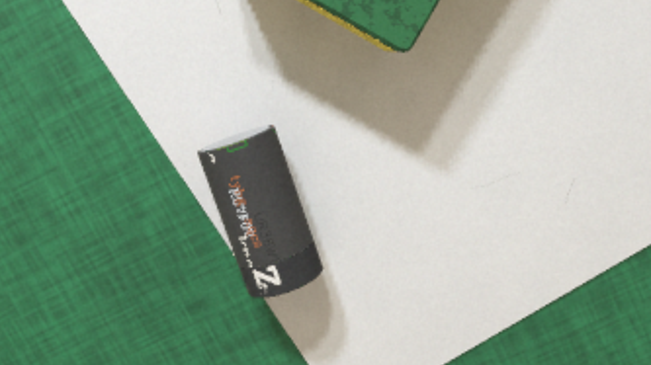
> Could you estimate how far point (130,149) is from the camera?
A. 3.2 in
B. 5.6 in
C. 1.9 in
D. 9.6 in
D
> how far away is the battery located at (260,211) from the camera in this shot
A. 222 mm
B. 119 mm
A
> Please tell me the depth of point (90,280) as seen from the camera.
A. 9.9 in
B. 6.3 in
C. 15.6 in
A
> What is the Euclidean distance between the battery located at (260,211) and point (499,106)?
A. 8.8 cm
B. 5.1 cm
A
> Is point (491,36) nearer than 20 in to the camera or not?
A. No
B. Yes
B
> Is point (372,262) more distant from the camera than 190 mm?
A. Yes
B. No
A
